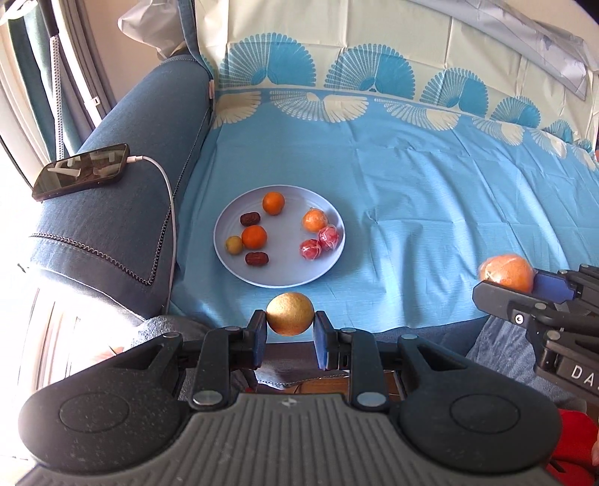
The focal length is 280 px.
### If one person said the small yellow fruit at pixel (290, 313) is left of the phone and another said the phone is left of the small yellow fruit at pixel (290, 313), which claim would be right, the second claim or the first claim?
the second claim

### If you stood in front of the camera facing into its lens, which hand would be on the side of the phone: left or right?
right

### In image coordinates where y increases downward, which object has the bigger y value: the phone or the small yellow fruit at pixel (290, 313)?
the small yellow fruit

